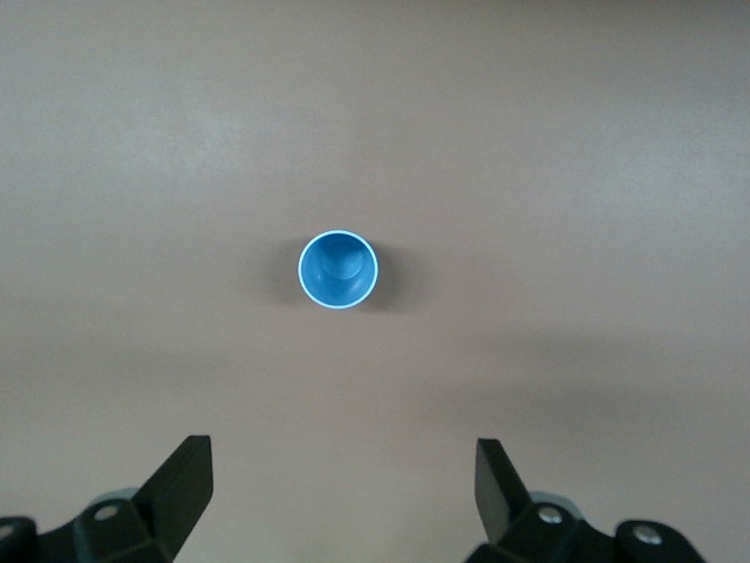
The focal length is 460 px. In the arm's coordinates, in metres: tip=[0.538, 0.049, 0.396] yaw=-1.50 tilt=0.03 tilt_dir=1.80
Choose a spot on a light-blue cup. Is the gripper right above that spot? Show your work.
Light-blue cup: at (336, 260)
Going straight down, the gripper lands at: (375, 292)
Offset right in the image ≈ -0.046 m
Offset up in the image ≈ 0.039 m
Image right, in the arm's axes = (cos(yaw), sin(yaw)) = (cos(-1.50), sin(-1.50)) = (0.071, -0.997)
Image up, in the arm's axes = (-sin(yaw), cos(yaw)) = (0.997, 0.071)
Move = offset right × image right + offset up × image up = -0.046 × (0.071, -0.997) + 0.039 × (0.997, 0.071) = (0.036, 0.049) m
New position = tip + move = (0.538, 0.049) + (0.036, 0.049) = (0.574, 0.098) m
Distance to move = √(0.036² + 0.049²) = 0.061 m
Lined up (within 0.02 m)? 0.061 ≥ 0.02, so no
